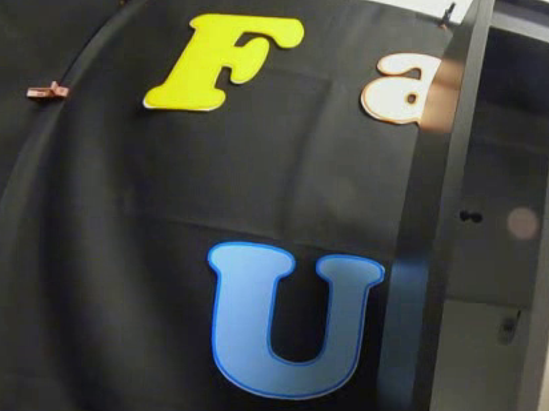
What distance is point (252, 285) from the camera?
73.8 cm

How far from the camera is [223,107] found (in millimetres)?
844

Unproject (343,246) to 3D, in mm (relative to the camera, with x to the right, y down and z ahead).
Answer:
(122, 84, 747)

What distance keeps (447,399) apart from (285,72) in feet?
2.50

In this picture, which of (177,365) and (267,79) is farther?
(267,79)

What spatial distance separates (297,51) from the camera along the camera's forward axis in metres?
0.88

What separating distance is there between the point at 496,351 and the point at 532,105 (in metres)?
0.44

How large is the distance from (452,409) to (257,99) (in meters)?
0.73

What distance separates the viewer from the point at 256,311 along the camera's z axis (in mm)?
725

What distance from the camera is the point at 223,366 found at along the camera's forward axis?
70.6cm

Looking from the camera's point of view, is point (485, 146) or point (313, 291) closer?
point (485, 146)

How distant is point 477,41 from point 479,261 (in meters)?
0.37

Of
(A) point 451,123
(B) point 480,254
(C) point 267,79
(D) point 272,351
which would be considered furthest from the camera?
(C) point 267,79

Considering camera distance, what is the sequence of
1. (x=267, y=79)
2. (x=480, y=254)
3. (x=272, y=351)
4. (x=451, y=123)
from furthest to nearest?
(x=267, y=79) > (x=272, y=351) > (x=480, y=254) > (x=451, y=123)

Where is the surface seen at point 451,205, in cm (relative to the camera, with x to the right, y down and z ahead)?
(13.0, -0.3, 30.0)

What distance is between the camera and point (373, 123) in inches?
32.21

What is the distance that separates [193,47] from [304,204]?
49.5cm

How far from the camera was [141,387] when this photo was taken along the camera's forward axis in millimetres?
713

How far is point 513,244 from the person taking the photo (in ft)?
1.82

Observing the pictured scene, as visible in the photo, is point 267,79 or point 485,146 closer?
point 485,146

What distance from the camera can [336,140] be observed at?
810mm

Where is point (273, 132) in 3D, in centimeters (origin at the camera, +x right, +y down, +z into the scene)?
(-1.0, -15.8, 82.2)

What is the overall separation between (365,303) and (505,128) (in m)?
0.41
